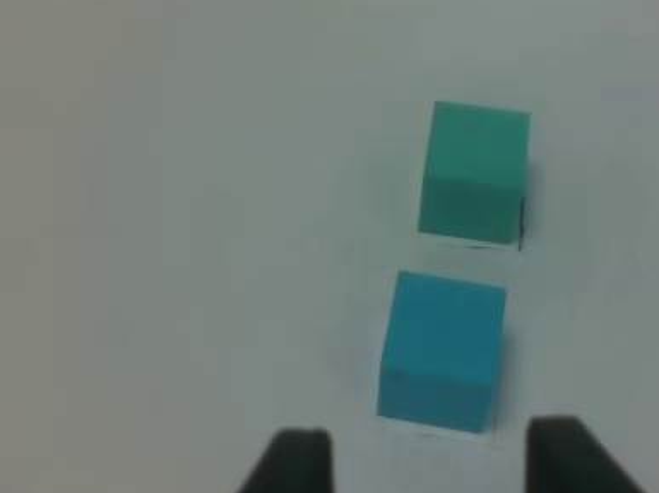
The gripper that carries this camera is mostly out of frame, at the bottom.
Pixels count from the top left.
fingertips to the teal cube at pixel (474, 170) along approach axis: 28.8 centimetres
forward reach from the gripper tips to the blue cube at pixel (440, 351): 21.6 centimetres
lateral correction for the teal cube at pixel (474, 170): right
the blue cube at pixel (440, 351) L/R of the gripper: right
